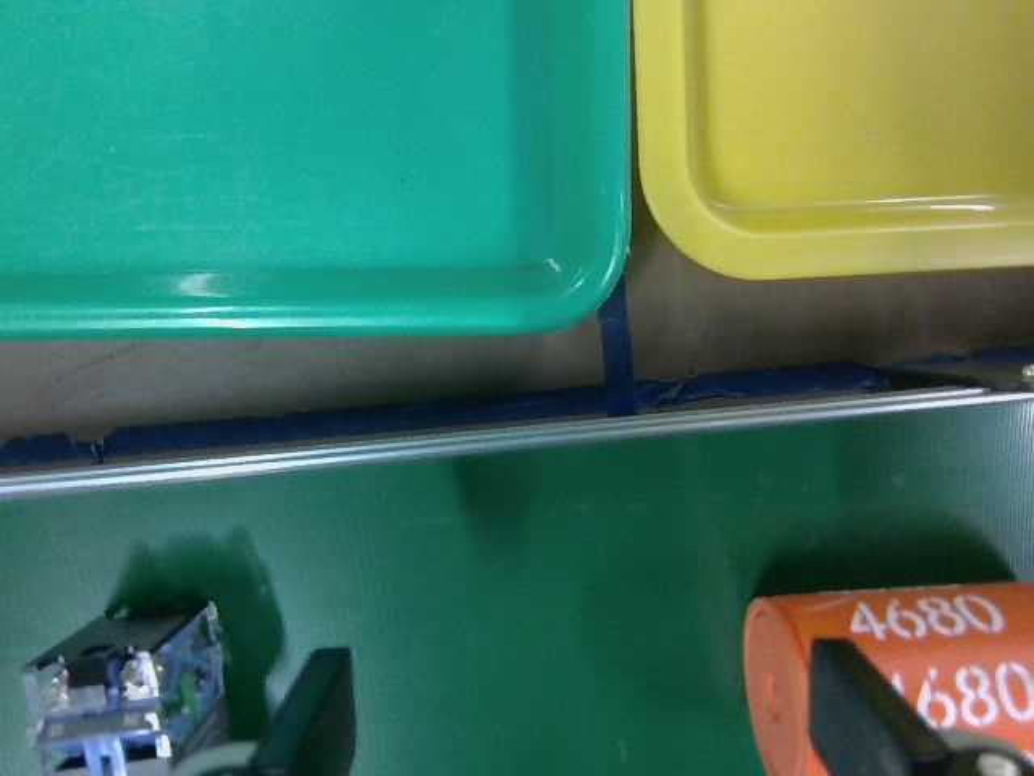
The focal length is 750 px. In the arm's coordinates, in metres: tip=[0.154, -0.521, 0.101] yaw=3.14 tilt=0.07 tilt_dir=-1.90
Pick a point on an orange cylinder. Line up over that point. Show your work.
Orange cylinder: pixel (954, 645)
Spot straight below the gripper: (562, 603)
Error right in the picture ≈ 0.087 m
Error up in the picture ≈ -0.003 m
Picture right, in the arm's axes = (cos(yaw), sin(yaw)) = (cos(3.14), sin(3.14)) = (-1.000, 0.002)
Picture up, in the arm's axes = (-sin(yaw), cos(yaw)) = (-0.002, -1.000)
Move = error right × picture right + error up × picture up = 0.087 × (-1.000, 0.002) + (-0.003) × (-0.002, -1.000) = (-0.087, 0.003) m
New position = tip + move = (0.154, -0.521) + (-0.087, 0.003) = (0.067, -0.518) m
Distance to move = √((-0.087)² + 0.003²) = 0.087 m
Lined up to begin with (within 0.02 m)? 0.087 ≥ 0.02, so no
